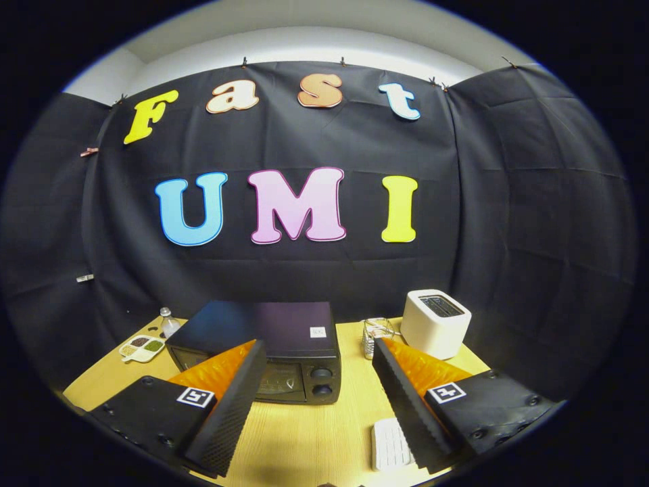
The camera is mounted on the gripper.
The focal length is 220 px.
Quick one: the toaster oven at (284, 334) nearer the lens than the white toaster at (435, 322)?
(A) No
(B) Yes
(B)
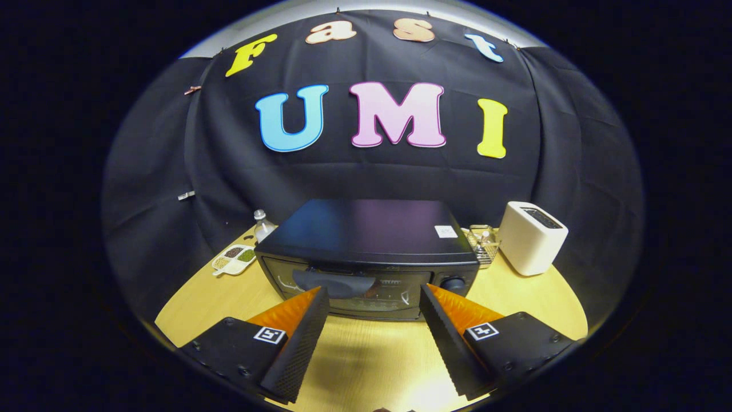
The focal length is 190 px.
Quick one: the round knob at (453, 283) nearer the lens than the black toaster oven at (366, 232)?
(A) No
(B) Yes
(B)
